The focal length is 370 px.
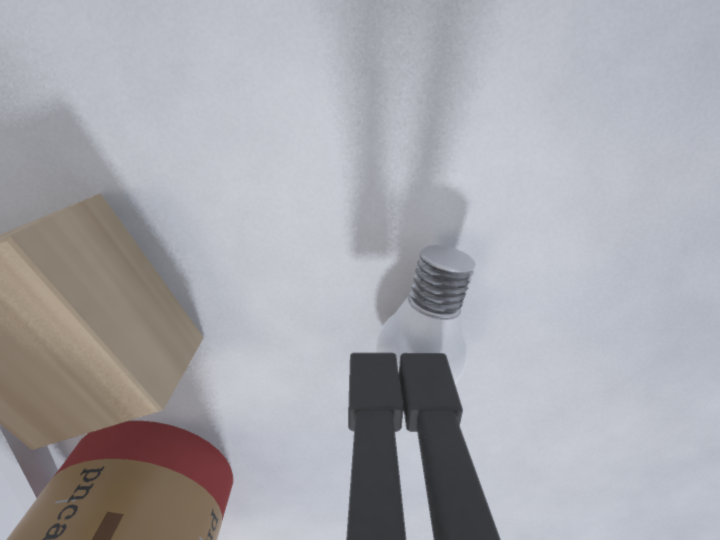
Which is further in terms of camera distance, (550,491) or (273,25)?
(550,491)

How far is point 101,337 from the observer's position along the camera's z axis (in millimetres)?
80

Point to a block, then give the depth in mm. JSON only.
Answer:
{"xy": [84, 327], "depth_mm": 77}

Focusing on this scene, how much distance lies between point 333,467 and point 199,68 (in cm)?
14.1

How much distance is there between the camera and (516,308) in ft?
0.371

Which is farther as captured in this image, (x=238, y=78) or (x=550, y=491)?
(x=550, y=491)

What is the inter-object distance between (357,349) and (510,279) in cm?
5.1

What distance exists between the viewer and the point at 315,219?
0.098 meters

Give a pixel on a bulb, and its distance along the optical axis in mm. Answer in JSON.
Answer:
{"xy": [432, 309], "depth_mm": 90}

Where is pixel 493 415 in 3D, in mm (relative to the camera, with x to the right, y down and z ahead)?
(49, 53, 135)

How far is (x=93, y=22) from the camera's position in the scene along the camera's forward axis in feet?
0.253

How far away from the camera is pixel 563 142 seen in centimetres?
9.1

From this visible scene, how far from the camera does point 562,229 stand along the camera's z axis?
10.1 centimetres

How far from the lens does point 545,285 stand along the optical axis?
10.9 centimetres

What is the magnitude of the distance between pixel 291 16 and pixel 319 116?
0.020 metres

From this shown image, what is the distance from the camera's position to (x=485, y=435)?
0.458 ft

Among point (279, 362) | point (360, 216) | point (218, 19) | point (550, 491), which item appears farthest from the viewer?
point (550, 491)

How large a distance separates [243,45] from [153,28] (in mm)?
19

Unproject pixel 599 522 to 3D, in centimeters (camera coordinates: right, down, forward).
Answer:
(10.9, 11.5, 16.9)
